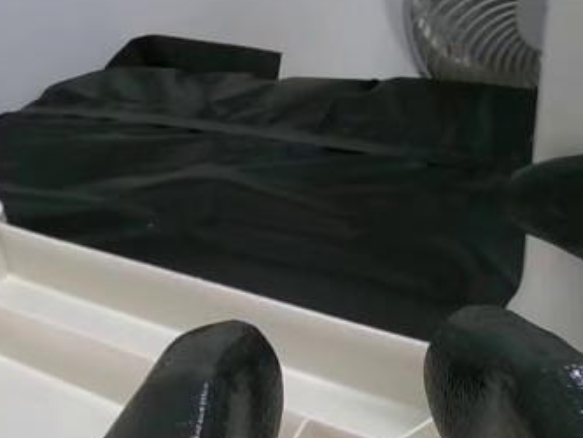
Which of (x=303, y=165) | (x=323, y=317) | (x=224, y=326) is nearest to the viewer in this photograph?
(x=224, y=326)

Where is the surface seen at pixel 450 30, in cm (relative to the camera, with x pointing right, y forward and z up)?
(12.8, 58.8, 15.0)

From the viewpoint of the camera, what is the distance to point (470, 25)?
1.910ft

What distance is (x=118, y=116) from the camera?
64.6 centimetres

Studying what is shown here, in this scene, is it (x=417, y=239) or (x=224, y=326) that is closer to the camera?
(x=224, y=326)

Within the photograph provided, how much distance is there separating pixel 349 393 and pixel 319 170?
0.876 ft

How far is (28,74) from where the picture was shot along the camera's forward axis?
0.62m

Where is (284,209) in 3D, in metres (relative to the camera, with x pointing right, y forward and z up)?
(-0.005, 0.474, 0.005)

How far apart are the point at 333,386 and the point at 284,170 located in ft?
0.88

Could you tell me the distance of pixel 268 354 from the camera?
3.79 inches

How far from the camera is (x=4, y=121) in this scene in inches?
24.72

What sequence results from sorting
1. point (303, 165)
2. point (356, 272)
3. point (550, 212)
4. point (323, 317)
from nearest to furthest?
point (550, 212) → point (323, 317) → point (356, 272) → point (303, 165)

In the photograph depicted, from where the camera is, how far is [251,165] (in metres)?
0.55

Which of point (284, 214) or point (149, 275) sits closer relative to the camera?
point (149, 275)

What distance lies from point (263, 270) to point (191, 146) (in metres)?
0.21

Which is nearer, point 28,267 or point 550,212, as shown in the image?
point 550,212

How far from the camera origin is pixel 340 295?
14.77 inches

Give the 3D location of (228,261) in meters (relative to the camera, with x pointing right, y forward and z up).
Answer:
(-0.038, 0.416, -0.026)

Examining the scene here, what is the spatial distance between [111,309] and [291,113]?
0.33m

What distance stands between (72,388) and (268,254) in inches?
5.82

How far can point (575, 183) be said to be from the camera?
0.641 ft

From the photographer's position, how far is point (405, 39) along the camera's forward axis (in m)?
0.61

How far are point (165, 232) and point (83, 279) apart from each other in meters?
0.11
